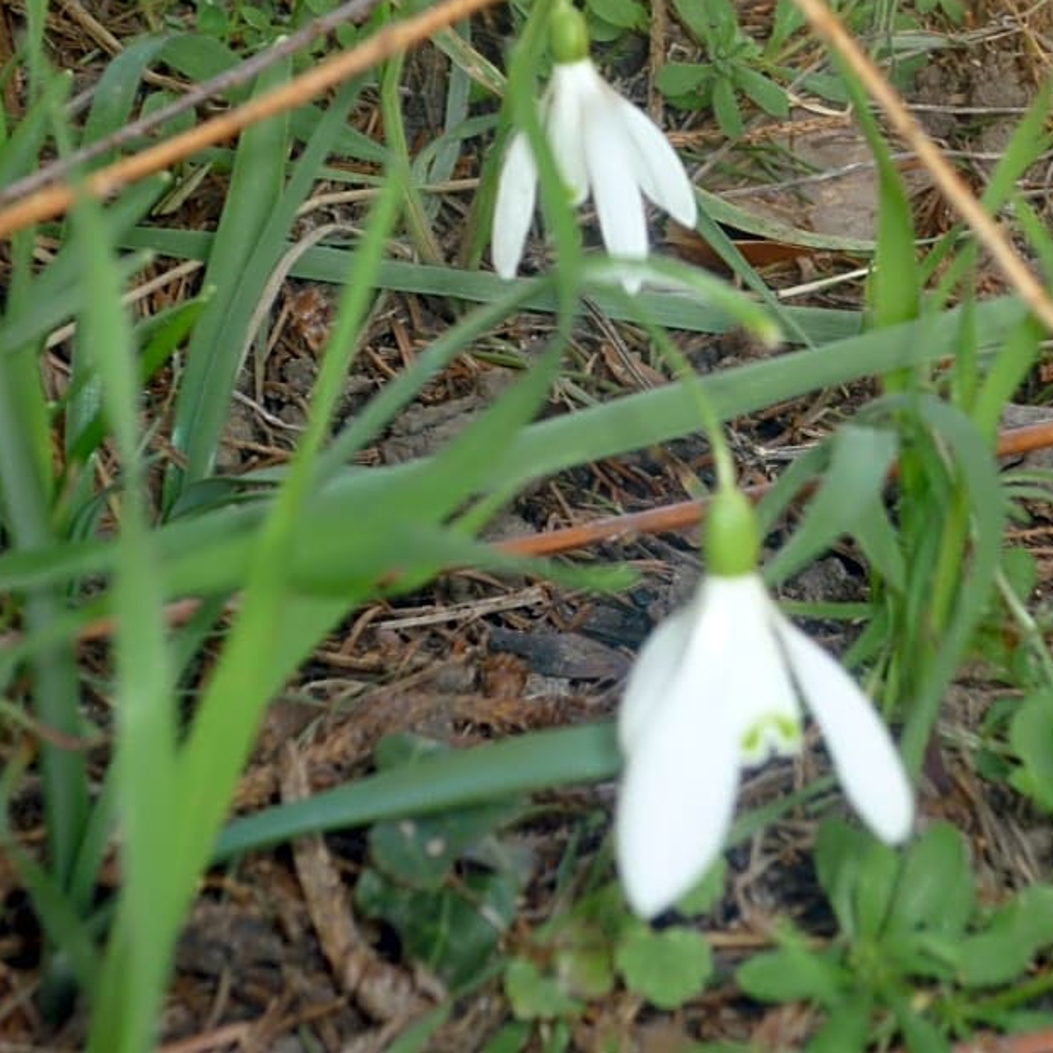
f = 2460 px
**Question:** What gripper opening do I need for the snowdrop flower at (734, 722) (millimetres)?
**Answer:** 21 millimetres

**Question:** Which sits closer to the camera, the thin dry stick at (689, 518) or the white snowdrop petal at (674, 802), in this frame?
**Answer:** the white snowdrop petal

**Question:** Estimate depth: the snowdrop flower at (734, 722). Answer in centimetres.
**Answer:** 17.7 centimetres

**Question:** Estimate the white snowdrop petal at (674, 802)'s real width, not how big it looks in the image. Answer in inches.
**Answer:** 0.3 inches

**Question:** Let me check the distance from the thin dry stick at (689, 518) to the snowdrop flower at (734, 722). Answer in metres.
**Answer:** 0.058 metres

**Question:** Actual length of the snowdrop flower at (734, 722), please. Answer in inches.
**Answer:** 1.2 inches

